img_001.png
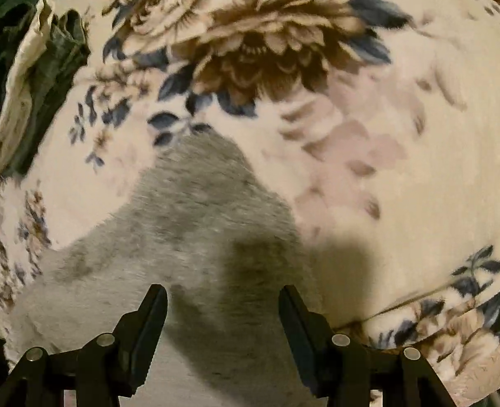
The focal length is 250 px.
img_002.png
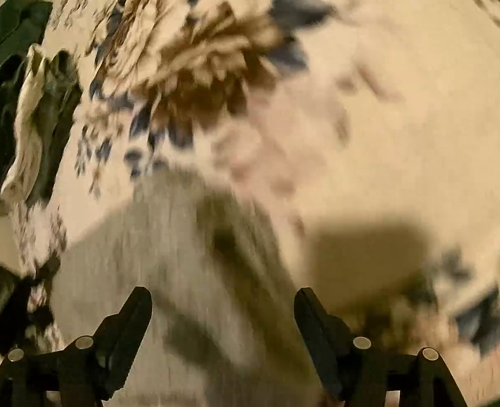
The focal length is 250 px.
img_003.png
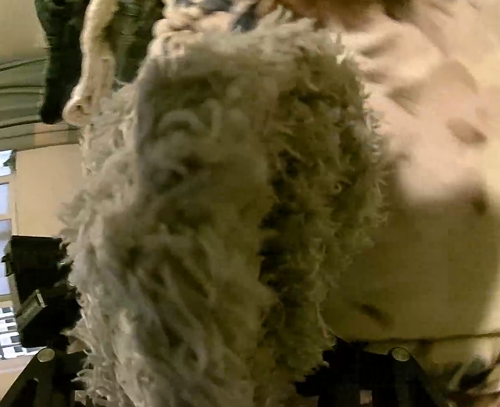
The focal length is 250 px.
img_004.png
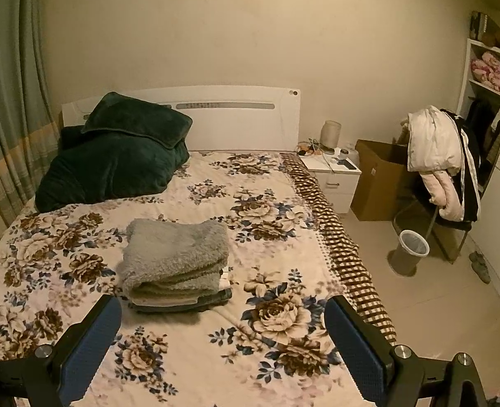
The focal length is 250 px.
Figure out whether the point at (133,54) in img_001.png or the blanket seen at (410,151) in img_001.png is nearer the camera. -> the blanket seen at (410,151) in img_001.png
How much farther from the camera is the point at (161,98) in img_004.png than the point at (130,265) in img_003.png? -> 141.4 cm
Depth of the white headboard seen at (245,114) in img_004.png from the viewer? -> 158.1 cm
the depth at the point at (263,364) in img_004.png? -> 56.5 cm
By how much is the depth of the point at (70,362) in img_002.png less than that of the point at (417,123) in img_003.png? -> 3.7 cm
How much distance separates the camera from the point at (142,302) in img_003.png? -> 4.5 cm
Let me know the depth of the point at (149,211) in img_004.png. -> 105.4 cm
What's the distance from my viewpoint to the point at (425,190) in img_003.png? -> 8.8 cm
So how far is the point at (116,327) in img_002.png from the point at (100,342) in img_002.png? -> 1.0 cm
